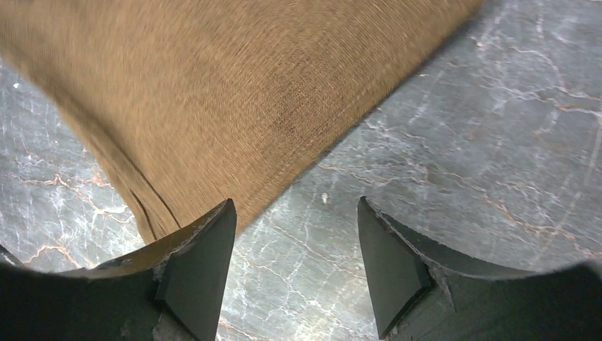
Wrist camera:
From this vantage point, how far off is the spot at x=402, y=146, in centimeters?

Roughly 15.8 centimeters

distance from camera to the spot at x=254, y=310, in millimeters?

Roughly 209 millimeters

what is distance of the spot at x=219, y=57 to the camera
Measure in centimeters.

Roughly 18.2 centimeters

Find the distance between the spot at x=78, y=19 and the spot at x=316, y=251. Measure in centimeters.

Roughly 22.7 centimeters

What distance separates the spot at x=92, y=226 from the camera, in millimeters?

Roughly 248 millimeters

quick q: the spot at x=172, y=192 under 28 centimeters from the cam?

Yes

